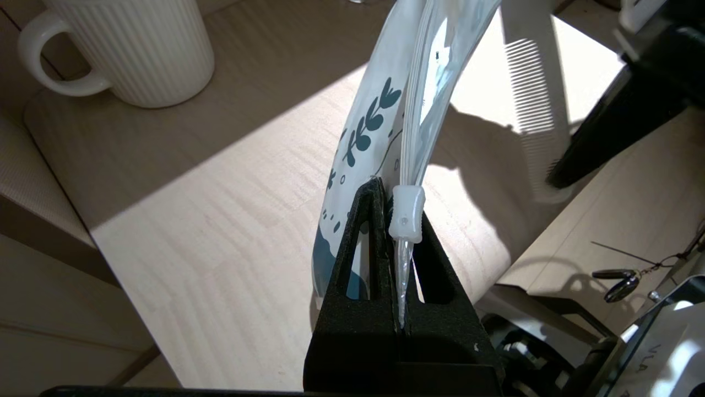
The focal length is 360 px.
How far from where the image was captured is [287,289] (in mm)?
231

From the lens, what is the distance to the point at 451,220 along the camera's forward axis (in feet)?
0.843

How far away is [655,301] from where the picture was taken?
1.202ft

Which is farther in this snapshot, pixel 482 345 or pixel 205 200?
pixel 205 200

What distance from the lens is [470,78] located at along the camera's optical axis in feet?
1.068

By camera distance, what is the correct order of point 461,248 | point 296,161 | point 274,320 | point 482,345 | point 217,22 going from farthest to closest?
1. point 217,22
2. point 296,161
3. point 461,248
4. point 274,320
5. point 482,345

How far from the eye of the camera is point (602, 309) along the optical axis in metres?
0.899

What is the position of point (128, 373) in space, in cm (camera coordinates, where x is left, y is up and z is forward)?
(51.5, -39.2, 82.0)

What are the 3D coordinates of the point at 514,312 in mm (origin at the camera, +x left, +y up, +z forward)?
(-313, -209, 685)

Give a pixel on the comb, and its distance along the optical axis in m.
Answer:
(537, 110), 0.312 m

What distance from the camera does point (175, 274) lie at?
232 millimetres

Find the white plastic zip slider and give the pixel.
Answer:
(406,215)

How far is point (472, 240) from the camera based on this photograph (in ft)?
0.826

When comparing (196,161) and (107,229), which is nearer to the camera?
(107,229)

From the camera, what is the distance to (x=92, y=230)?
0.244m

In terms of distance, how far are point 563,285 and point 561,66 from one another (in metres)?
0.815

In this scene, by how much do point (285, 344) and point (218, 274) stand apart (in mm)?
63

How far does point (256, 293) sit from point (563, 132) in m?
0.279

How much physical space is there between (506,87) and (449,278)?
0.289 metres

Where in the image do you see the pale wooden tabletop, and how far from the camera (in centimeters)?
(220, 220), 25.0 centimeters
